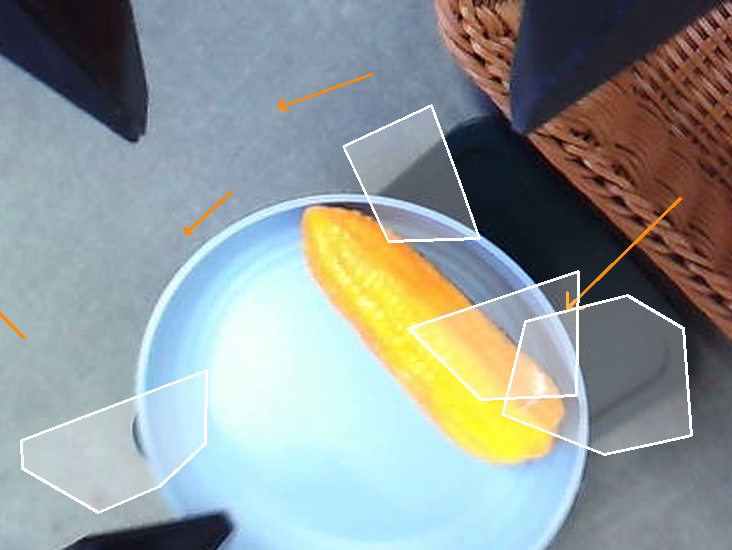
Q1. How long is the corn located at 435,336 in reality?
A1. Around 5.7 inches, longest side.

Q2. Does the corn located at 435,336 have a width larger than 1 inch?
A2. Yes

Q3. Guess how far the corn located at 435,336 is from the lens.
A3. The camera is 12.9 inches from the corn located at 435,336.

